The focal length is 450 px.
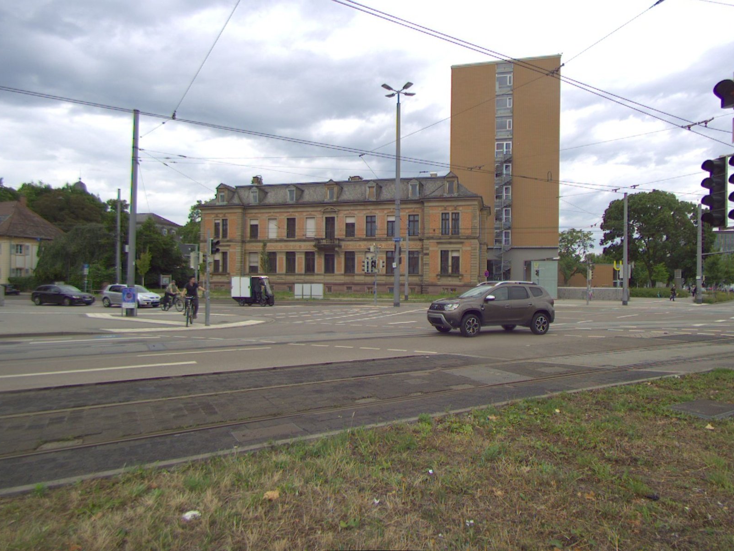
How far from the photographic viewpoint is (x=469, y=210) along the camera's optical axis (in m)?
50.2

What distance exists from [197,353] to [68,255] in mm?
61336

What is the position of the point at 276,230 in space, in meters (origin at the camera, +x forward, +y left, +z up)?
(57.57, 11.34, 5.48)

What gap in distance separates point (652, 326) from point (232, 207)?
2031 inches

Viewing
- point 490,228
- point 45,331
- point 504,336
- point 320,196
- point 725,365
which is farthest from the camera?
point 490,228

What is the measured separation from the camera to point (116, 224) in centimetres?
5866

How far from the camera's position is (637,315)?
21.2m

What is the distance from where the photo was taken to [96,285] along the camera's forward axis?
57392 millimetres

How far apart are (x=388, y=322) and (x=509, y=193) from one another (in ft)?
212

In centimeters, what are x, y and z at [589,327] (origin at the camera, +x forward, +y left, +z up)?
(1540, -770, -172)

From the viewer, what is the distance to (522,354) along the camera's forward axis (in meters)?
9.40

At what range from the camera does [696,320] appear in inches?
735

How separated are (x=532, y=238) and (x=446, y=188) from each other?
22.6 meters

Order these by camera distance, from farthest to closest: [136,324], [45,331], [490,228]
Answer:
[490,228] > [136,324] > [45,331]

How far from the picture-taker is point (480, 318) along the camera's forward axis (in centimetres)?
1379

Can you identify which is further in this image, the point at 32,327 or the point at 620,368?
the point at 32,327

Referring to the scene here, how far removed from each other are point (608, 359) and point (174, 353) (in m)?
8.79

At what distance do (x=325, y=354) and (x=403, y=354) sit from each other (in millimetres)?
1588

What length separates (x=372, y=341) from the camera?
36.8 ft

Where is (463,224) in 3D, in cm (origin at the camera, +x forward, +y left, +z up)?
(5040, -1081, 553)

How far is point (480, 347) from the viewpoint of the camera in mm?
10072

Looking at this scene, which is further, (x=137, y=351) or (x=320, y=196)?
(x=320, y=196)

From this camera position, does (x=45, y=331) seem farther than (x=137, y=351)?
Yes
